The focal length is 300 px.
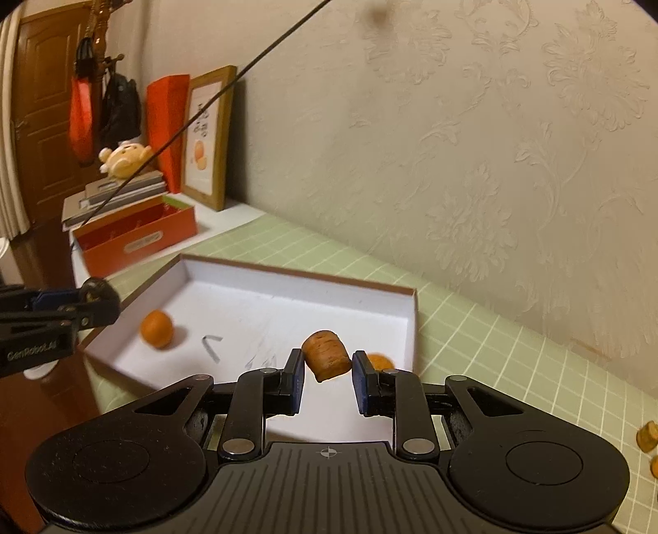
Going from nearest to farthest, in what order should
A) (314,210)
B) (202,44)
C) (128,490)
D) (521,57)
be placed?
(128,490), (521,57), (314,210), (202,44)

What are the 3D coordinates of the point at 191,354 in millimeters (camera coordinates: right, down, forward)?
(-145, 77, 306)

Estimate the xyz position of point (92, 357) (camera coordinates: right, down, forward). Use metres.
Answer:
(-0.231, 0.073, 0.235)

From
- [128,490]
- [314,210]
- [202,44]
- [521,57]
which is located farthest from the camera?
[202,44]

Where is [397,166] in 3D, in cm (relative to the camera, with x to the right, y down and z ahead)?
(10.5, -17.2, 42.6)

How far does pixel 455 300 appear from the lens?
400mm

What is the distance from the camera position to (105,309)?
180 mm

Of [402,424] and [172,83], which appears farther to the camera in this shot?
[172,83]

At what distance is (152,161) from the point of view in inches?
32.99

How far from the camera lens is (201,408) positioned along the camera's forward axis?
0.243 ft

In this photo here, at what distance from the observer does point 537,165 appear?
285 millimetres

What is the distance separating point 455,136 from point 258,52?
0.460 meters

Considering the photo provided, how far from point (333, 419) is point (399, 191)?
1.097ft

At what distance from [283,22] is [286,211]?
0.408 m

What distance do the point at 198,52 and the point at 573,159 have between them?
3.049ft

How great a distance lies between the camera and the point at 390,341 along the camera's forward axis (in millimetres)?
333

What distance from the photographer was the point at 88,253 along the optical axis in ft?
1.297

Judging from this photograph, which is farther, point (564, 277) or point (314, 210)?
point (314, 210)

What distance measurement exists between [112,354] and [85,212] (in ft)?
2.084

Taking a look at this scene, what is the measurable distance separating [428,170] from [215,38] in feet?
2.210

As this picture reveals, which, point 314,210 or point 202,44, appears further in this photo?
point 202,44

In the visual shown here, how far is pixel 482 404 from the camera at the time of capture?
0.250ft

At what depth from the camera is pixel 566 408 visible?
0.236m
